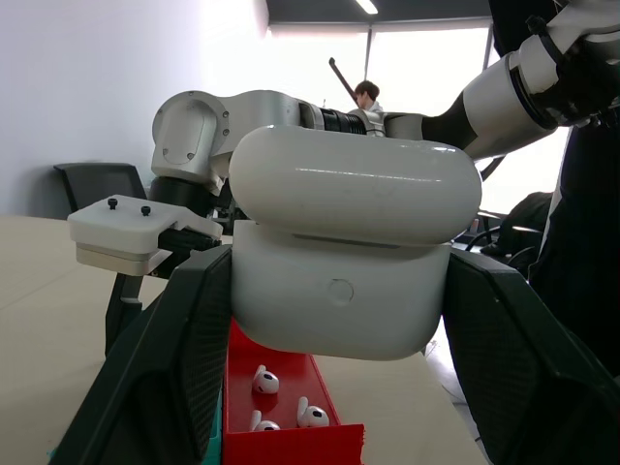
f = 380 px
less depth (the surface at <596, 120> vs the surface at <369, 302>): the surface at <369, 302>
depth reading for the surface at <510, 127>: 28.7 cm
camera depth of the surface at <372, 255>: 8.3 cm
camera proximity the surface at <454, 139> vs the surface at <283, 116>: the surface at <283, 116>
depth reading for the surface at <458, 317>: 8.4 cm
